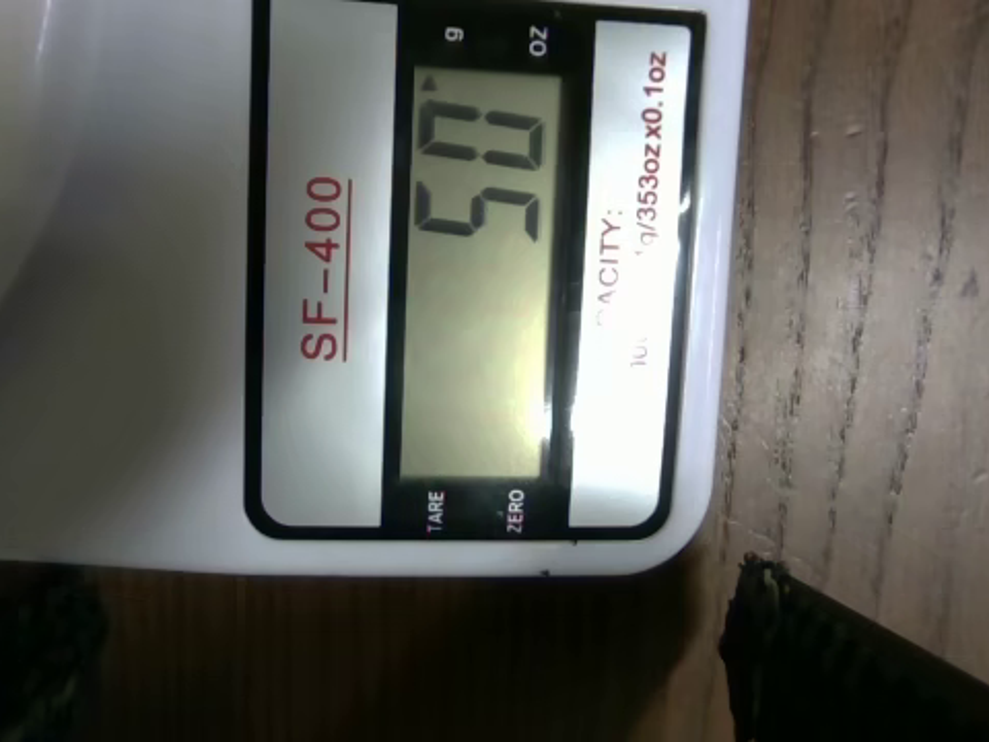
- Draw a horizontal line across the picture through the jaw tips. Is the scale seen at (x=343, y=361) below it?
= no
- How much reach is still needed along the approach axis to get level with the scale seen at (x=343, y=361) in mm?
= 8
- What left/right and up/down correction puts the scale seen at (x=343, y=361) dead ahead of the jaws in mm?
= left 9, then up 35
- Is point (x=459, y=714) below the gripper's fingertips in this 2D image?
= yes
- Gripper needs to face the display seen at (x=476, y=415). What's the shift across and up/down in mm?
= right 9, then up 28
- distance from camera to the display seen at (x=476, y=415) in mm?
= 89
